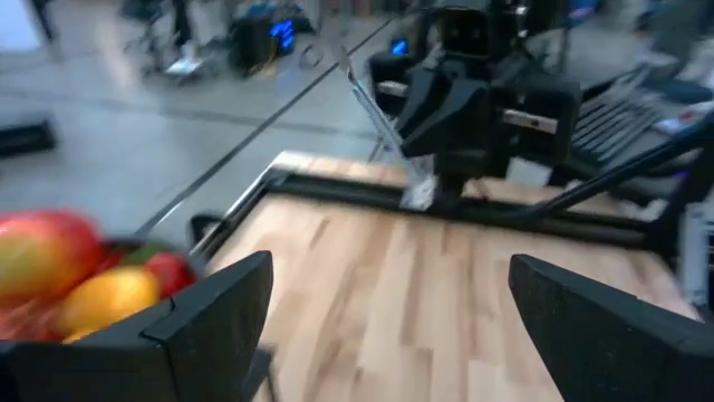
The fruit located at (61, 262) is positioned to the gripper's left.
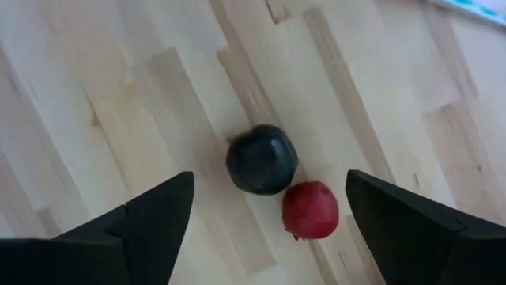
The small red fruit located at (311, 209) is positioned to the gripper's right.
